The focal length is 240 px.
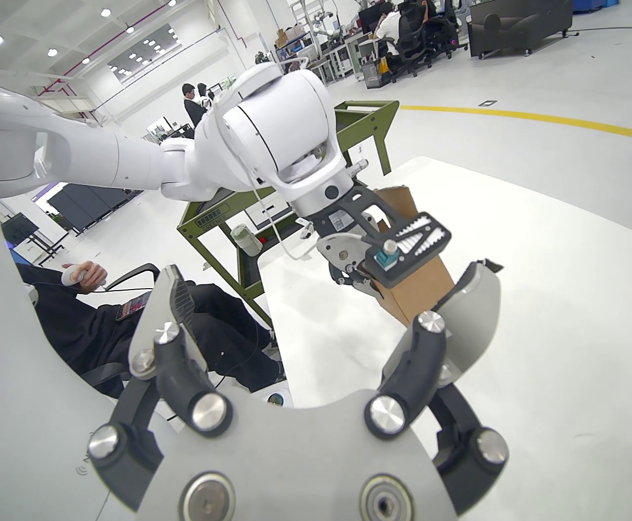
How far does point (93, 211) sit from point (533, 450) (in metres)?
5.755

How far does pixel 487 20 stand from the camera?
261.2 cm

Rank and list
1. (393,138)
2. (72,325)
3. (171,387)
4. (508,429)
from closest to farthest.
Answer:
(171,387)
(508,429)
(72,325)
(393,138)

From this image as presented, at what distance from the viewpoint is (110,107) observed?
524.1 cm

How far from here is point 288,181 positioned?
0.819 feet

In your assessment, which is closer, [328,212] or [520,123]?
[328,212]

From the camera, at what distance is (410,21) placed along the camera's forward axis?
310.2cm

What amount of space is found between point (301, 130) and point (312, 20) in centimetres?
640.6

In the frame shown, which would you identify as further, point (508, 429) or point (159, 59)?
point (159, 59)

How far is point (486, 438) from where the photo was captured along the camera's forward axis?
0.062 meters

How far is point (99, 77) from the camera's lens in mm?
5031

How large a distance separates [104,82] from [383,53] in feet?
19.771

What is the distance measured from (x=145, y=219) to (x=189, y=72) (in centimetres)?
400.5

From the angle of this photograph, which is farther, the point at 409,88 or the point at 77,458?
the point at 409,88

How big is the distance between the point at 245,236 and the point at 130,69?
271.76 inches

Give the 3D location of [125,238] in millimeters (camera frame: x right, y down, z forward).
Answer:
(-2606, -231, 3484)

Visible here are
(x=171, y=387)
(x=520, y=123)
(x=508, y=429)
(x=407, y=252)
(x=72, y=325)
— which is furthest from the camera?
(x=520, y=123)

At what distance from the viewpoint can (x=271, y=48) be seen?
5.120 meters

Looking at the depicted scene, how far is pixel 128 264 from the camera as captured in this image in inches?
109.77

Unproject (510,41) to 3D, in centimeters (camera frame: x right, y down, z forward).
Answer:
(266.2, -268.5, 259.5)

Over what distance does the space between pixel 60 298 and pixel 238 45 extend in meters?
6.754

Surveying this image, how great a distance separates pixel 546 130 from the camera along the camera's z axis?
1.512 m

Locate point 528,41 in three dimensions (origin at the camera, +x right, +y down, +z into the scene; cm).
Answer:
(280.1, -261.0, 247.5)
